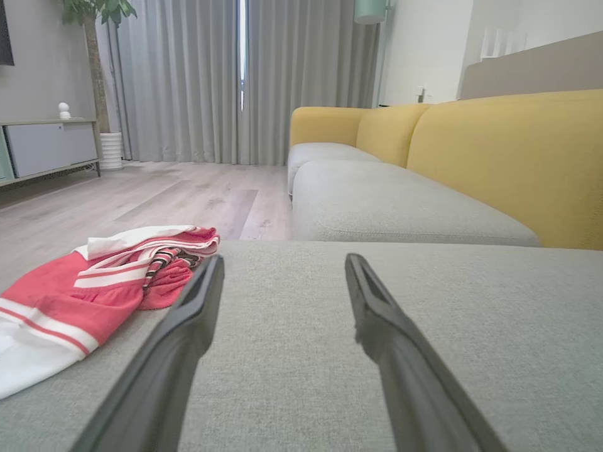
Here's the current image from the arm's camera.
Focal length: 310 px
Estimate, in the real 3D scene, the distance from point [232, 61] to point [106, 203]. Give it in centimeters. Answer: ~231.6 centimeters
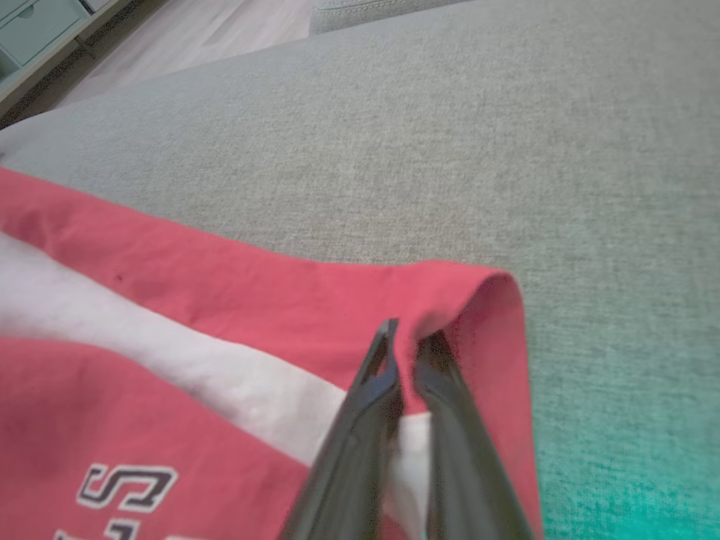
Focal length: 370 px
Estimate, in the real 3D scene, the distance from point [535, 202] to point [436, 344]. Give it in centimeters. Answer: ~6.0 centimeters
